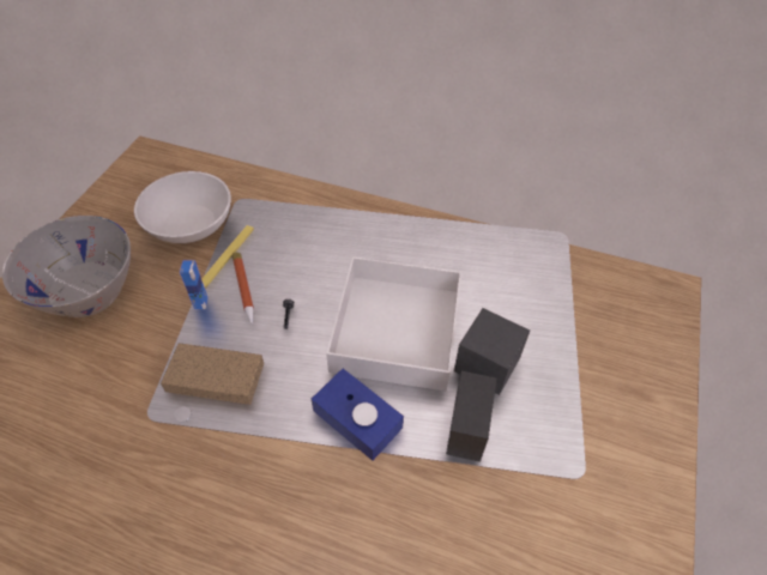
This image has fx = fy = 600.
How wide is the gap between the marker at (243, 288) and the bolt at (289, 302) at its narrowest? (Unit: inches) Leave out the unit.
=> 1.4
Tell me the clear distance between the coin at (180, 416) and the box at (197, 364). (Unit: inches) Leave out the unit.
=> 0.6
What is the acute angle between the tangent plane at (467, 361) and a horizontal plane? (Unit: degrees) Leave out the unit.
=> 90
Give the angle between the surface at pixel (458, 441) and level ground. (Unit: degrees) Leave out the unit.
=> 90
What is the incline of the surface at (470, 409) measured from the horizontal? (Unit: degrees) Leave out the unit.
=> 0
